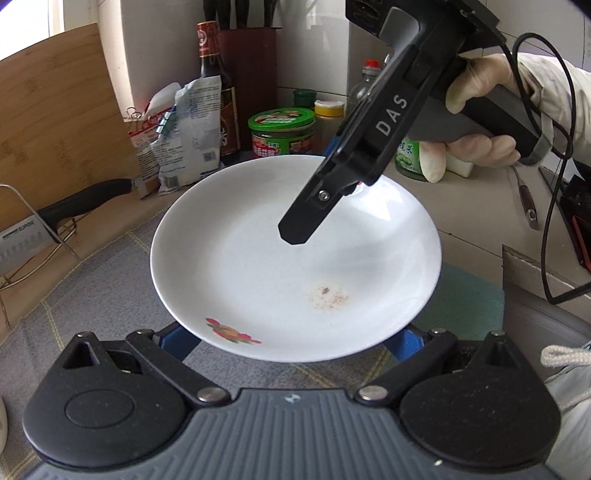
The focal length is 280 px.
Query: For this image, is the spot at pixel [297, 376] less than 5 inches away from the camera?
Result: no
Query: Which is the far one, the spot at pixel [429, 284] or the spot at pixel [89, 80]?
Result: the spot at pixel [89, 80]
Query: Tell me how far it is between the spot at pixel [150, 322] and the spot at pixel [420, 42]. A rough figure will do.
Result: around 11 inches
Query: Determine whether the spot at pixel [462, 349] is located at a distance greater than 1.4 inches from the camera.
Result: yes
